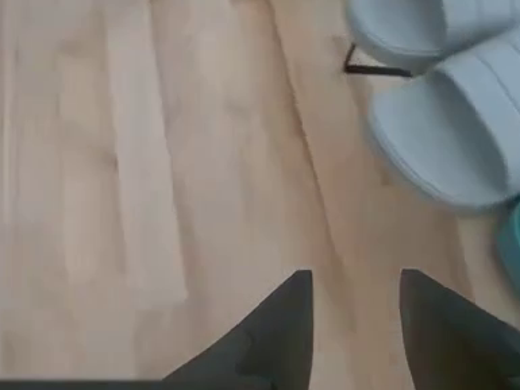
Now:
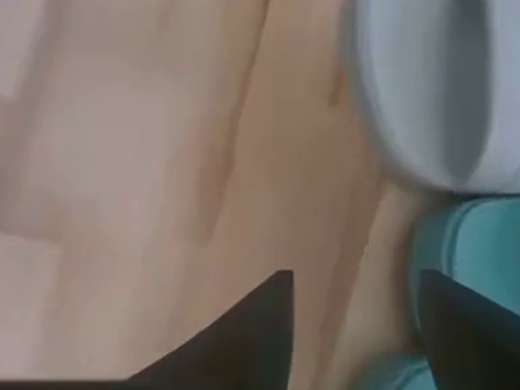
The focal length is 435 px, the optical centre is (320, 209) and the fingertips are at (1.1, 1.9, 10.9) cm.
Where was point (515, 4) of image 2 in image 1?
[470, 65]
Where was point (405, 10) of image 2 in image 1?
[402, 109]
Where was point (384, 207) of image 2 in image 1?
[463, 235]
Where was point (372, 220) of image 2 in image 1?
[461, 250]
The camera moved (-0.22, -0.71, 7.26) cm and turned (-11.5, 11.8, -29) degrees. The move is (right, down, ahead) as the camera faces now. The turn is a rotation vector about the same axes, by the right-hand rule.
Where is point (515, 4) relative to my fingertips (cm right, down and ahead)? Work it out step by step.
Same point in image 1: (470, 65)
Lens distortion: small
With the camera's turn undone = (470, 65) rotated by (11.5, -11.8, 29) degrees = (457, 50)
Disparity in x = 457 − 515 = -58 px
Pixels from centre = 457 − 320 = 137 px
Depth = (focal length × move right − pixels from centre × move ahead) / disparity = (435 × (-0.22) − 137 × 7.26) / (-58) = (-95.7 − 994.62) / (-58) = -1090.32 / (-58) = 18.8 cm
Right of the camera = (x − centre x) × depth / focal length = (515 − 320) × 18.8 / 435 = 8.4 cm
Down from the camera = (y − centre y) × depth / focal length = (4 − 209) × 18.8 / 435 = -8.9 cm
Offset = (right, down, depth) − fingertips = (8.4, -8.9, 18.8) − (1.1, 1.9, 10.9) = (7.3, -10.8, 7.9) cm
Between the fingers? no
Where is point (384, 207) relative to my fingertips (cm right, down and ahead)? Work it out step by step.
Same point in image 1: (463, 235)
Lens distortion: small
With the camera's turn undone = (463, 235) rotated by (11.5, -11.8, 29) degrees = (364, 193)
Disparity in x = 364 − 384 = -20 px
Pixels from centre = 364 − 320 = 44 px
Depth = (focal length × move right − pixels from centre × move ahead) / disparity = (435 × (-0.22) − 44 × 7.26) / (-20) = (-95.7 − 319.44) / (-20) = -415.14 / (-20) = 20.8 cm
Right of the camera = (x − centre x) × depth / focal length = (384 − 320) × 20.8 / 435 = 3.1 cm
Down from the camera = (y − centre y) × depth / focal length = (207 − 209) × 20.8 / 435 = -0.1 cm
Offset = (right, down, depth) − fingertips = (3.1, -0.1, 20.8) − (1.1, 1.9, 10.9) = (2.0, -2.0, 9.9) cm
Between the fingers? no
